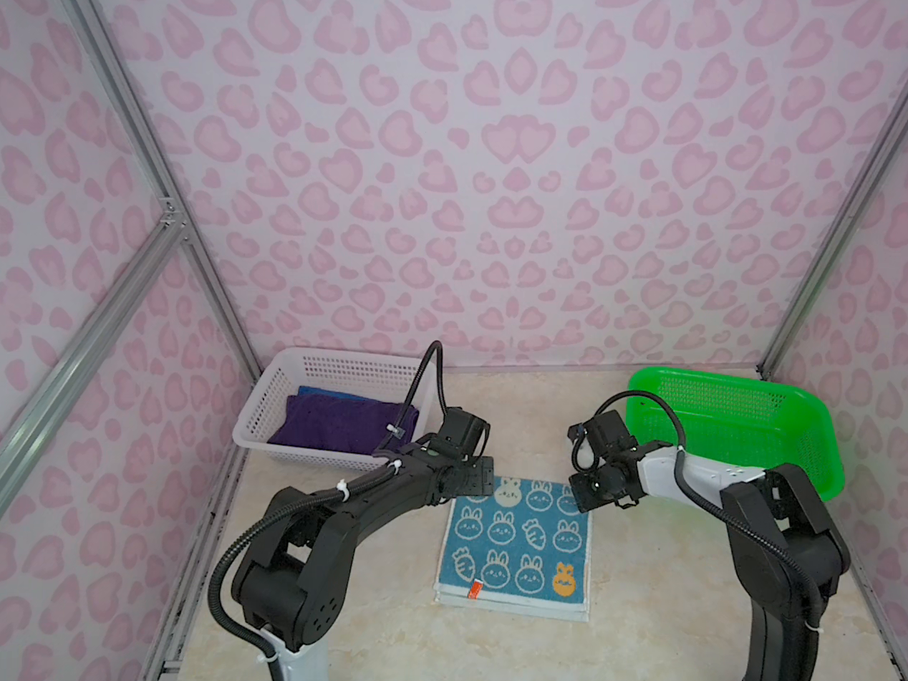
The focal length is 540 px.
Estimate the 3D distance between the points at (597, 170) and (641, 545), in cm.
66.2
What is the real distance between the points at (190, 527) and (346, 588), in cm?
64.8
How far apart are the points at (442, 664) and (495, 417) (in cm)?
50.4
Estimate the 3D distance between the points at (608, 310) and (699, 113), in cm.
39.6
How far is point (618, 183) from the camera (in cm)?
94.2
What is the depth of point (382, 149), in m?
0.899
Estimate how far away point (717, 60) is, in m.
0.805
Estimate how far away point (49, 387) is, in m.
0.670
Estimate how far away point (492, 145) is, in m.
0.901
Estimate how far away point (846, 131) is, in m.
0.872
